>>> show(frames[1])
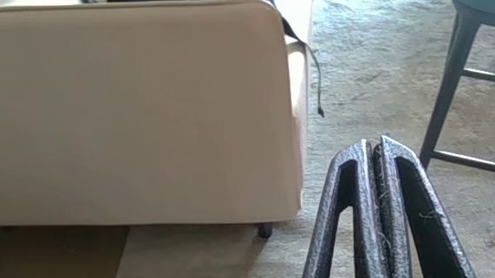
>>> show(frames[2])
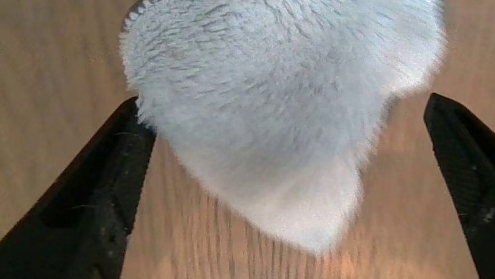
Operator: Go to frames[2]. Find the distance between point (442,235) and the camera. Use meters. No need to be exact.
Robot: 0.2 m
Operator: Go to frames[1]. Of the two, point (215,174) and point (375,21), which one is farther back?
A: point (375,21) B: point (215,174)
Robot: A
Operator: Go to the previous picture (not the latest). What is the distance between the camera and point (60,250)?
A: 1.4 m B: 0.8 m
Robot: A
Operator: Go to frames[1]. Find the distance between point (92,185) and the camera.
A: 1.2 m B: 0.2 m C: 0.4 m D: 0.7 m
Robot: A
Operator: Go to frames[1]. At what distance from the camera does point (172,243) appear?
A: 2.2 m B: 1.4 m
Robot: B
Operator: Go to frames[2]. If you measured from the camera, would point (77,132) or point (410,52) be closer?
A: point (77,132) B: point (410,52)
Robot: B
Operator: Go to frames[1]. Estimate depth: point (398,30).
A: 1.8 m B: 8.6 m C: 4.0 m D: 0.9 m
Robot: A
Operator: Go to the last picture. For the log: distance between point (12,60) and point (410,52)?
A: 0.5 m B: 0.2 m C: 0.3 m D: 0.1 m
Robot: B
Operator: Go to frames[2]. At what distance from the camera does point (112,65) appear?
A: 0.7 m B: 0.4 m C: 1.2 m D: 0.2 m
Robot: D
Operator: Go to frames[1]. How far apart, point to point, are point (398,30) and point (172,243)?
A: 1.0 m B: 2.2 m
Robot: A
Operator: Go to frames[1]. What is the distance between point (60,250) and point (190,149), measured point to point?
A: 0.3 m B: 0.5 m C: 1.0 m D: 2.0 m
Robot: B
